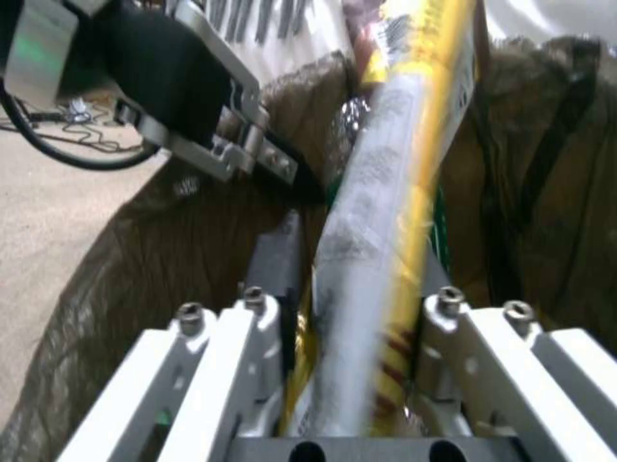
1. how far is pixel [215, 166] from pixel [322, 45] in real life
35.8 cm
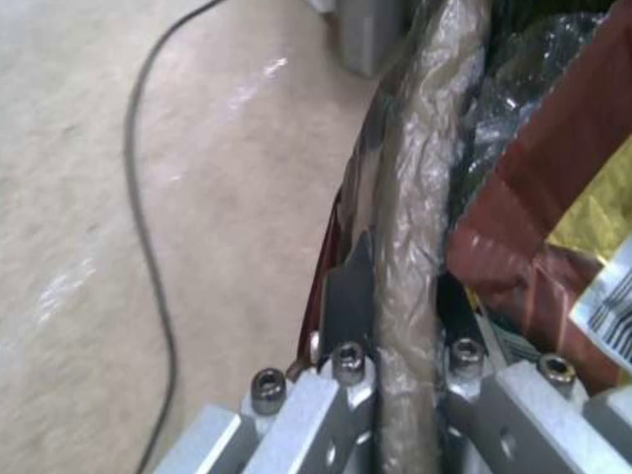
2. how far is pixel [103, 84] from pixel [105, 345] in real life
32.3 cm
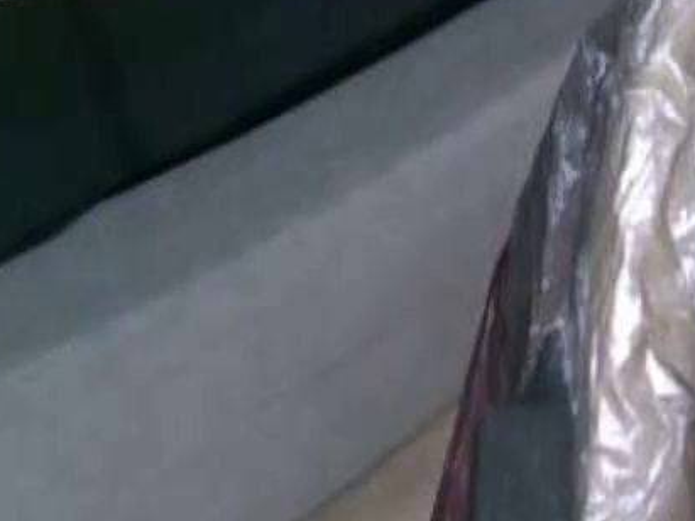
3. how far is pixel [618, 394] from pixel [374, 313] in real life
32.3 cm
